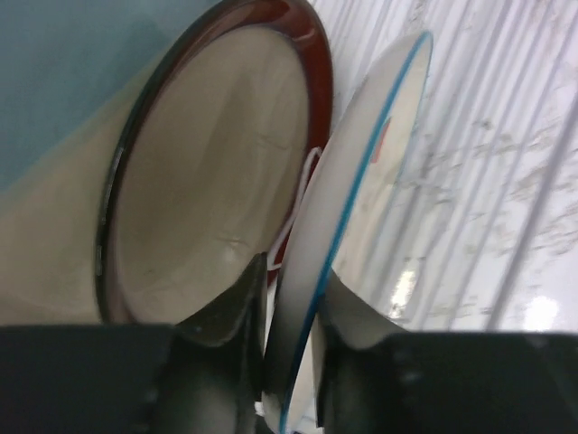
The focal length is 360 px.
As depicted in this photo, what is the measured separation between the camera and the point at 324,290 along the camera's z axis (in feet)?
0.328

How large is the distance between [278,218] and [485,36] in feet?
0.758

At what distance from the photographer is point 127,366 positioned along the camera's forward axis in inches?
1.28

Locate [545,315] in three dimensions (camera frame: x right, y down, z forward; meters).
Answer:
(0.215, 0.083, 0.299)

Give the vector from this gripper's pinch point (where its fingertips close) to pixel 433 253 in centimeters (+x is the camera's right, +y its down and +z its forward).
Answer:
(12.1, 1.1, 15.1)

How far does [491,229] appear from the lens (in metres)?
0.298

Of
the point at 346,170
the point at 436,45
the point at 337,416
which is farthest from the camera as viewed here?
the point at 436,45

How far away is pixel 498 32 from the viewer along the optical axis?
0.293m

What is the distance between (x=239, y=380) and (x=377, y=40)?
11.96 inches

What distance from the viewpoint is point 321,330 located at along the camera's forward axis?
7.9 centimetres

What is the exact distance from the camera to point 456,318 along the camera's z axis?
302 millimetres

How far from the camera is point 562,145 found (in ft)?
0.965

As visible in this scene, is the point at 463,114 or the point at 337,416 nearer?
the point at 337,416

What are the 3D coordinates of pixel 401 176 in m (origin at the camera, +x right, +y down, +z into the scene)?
(0.091, -0.035, 0.300)

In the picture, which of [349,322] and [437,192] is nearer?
[349,322]

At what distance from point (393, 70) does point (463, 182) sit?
0.218 metres

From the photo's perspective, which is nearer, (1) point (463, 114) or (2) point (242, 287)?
(2) point (242, 287)

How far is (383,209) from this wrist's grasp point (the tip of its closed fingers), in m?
0.172

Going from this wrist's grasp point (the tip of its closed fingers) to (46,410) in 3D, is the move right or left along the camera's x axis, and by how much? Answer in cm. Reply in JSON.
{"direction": "left", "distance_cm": 2.0}

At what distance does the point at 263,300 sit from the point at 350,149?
51 millimetres

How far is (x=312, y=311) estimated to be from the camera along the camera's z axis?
99mm

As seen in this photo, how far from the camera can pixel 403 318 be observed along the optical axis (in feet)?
0.996

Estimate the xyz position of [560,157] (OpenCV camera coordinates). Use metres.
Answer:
(0.224, -0.051, 0.294)

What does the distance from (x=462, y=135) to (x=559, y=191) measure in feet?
0.309

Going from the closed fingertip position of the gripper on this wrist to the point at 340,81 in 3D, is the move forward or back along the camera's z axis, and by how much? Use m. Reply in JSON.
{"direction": "forward", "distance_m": 0.150}

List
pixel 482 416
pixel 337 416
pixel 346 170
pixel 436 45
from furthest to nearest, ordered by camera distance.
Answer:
pixel 436 45
pixel 346 170
pixel 337 416
pixel 482 416

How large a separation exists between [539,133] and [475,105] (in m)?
0.059
